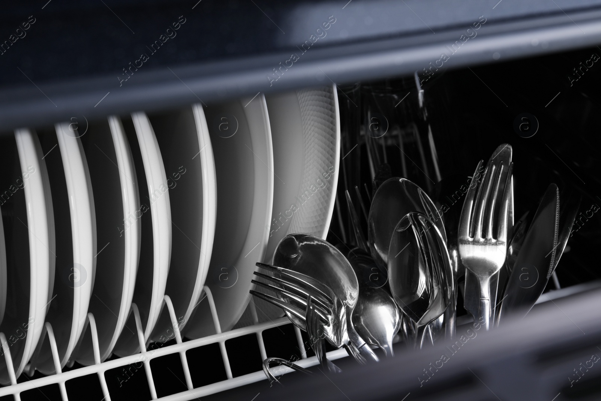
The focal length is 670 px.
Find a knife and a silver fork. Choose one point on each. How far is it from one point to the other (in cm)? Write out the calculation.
Knife: pixel (536, 256), depth ≈ 38.3 cm
Silver fork: pixel (482, 234), depth ≈ 38.3 cm
Offset across the image ≈ 3.4 cm
Depth offset = 38.3 − 38.3 = 0.0 cm
Total distance = √(offset across the image² + depth offset²) = √(3.4² + 0.0²) = 3.4 cm
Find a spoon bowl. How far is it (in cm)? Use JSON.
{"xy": [419, 271], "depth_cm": 37.5}
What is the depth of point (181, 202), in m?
0.380
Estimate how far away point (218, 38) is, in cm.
25.5
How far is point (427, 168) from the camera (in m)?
0.492
